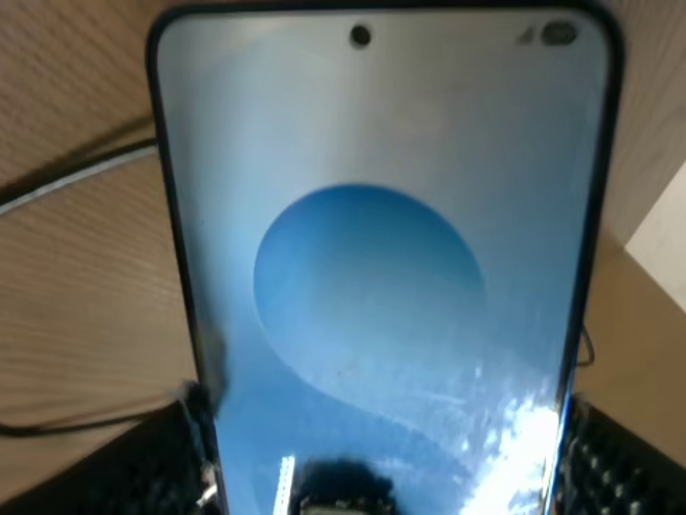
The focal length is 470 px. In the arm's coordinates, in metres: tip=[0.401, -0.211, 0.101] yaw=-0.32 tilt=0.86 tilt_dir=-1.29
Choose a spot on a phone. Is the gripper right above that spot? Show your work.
Phone: at (385, 130)
Where the gripper would land: (377, 413)
Error right in the picture ~ 0.021 m
Error up in the picture ~ 0.044 m
Picture right, in the arm's axes = (cos(yaw), sin(yaw)) = (cos(-0.32), sin(-0.32)) = (0.949, -0.315)
Picture up, in the arm's axes = (-sin(yaw), cos(yaw)) = (0.315, 0.949)
Move = error right * picture right + error up * picture up = 0.021 * (0.949, -0.315) + 0.044 * (0.315, 0.949) = (0.034, 0.035) m
Goal = tip + move = (0.401, -0.211) + (0.034, 0.035) = (0.435, -0.176) m
Length of the move = sqrt(0.034**2 + 0.035**2) = 0.049 m
Lined up (within 0.02 m)? 0.049 >= 0.02, so no
